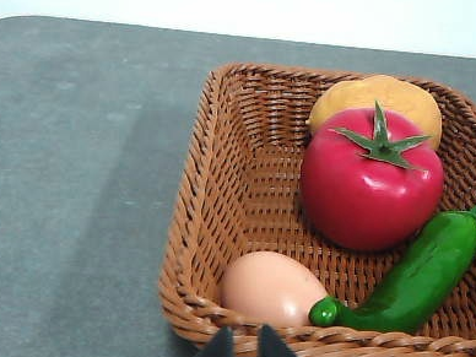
1. I'd like to know the width of the tomato.
Roughly 8.2 centimeters.
